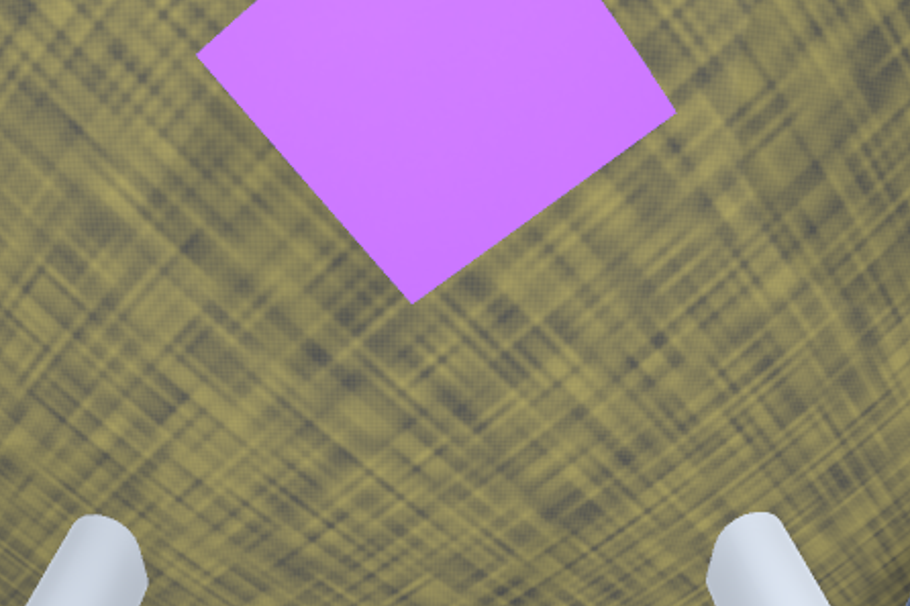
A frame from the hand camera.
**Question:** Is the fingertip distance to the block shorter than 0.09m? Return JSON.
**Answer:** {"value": true}

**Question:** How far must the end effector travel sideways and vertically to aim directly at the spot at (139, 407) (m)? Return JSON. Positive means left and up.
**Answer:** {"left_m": 0.058, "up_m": 0.005}

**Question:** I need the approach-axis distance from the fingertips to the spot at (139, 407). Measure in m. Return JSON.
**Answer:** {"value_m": 0.040}

